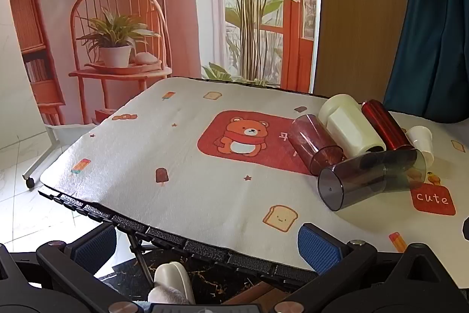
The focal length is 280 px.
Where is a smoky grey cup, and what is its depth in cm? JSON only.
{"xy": [350, 184], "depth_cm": 34.7}
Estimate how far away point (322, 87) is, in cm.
85.5
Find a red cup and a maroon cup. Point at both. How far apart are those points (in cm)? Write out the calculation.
Red cup: pixel (386, 126), depth ≈ 46.5 cm
Maroon cup: pixel (314, 139), depth ≈ 42.3 cm
Difference across the image ≈ 18.0 cm
Depth difference = 46.5 - 42.3 = 4.2 cm
Straight-line distance = √(difference across the image² + depth difference²) = √(18.0² + 4.2²) = 18.5 cm
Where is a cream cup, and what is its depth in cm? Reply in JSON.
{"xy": [352, 126], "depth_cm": 43.5}
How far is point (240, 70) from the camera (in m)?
0.92
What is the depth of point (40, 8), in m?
0.87
